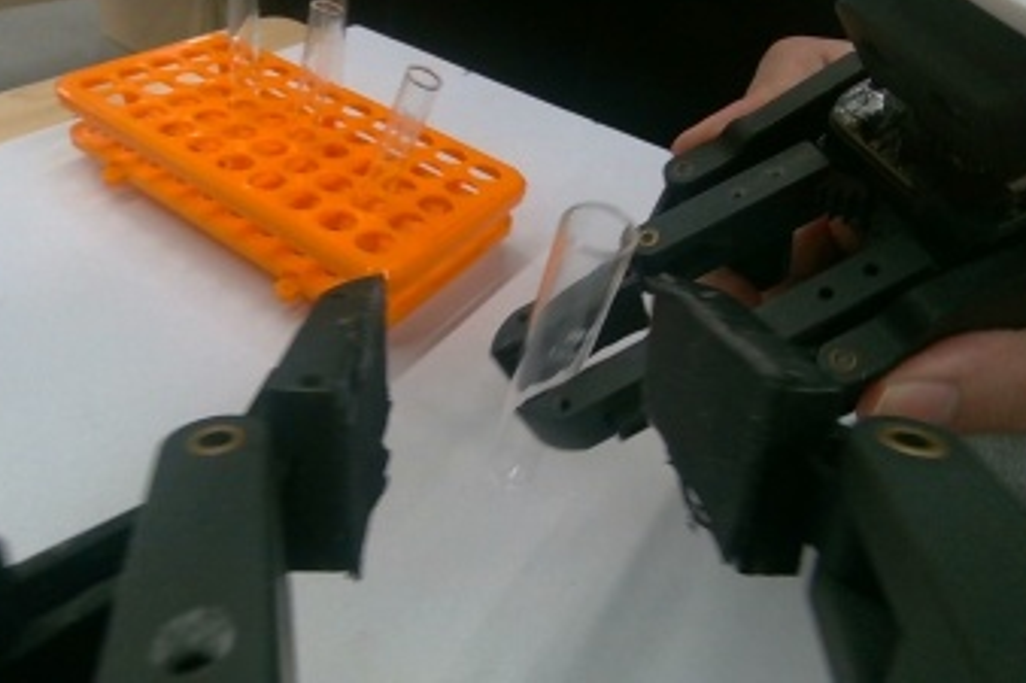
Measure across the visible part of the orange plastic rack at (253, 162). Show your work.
Physical size ~ 24.6 cm
Edges: (64, 78), (467, 264)
Apparent size = sqrt((467 - 64)**2 + (264 - 78)**2) = 444 px
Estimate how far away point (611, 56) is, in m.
1.065
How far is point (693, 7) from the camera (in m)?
0.959
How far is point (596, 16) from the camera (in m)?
1.058
